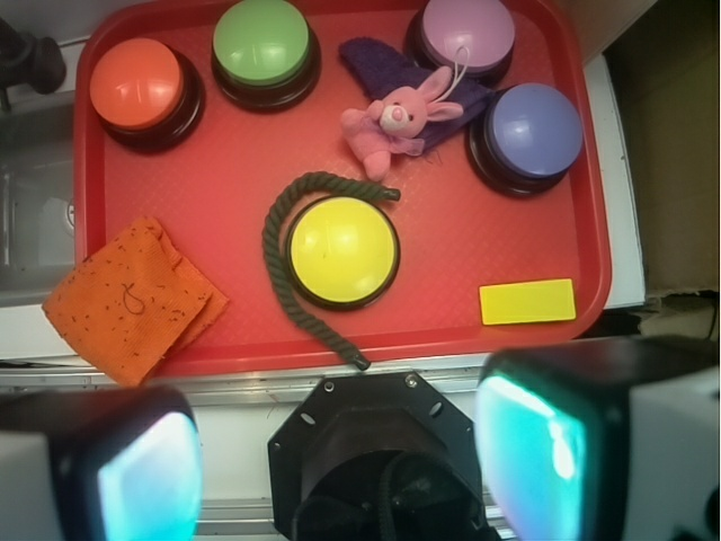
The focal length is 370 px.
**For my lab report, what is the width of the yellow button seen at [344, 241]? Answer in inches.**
It's about 2.9 in across.

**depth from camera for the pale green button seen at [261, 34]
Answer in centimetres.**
Depth: 26.2 cm.

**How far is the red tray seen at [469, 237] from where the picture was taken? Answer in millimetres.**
Roughly 293 mm.

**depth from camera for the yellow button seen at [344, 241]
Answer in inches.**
Depth: 9.9 in.

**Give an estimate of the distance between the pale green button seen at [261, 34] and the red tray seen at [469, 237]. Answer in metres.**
It comes to 0.218 m.

